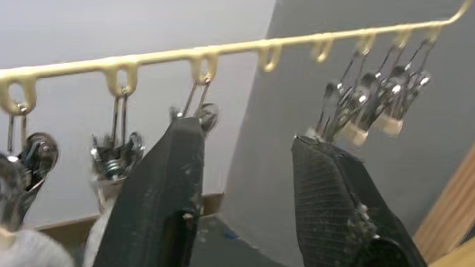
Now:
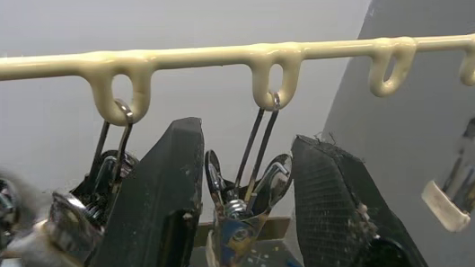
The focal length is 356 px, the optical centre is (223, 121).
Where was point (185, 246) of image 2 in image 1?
on the gripper
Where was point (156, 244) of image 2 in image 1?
on the gripper
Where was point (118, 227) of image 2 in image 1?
on the gripper
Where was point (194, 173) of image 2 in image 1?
on the gripper
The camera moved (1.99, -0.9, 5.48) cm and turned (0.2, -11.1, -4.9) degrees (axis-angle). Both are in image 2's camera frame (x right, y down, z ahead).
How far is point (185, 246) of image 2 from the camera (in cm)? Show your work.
In image 1: it moves with the camera, so can't triangulate
Depth ≈ 6.5 cm
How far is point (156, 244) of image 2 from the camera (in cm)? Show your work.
In image 1: it moves with the camera, so can't triangulate
Depth ≈ 5.9 cm
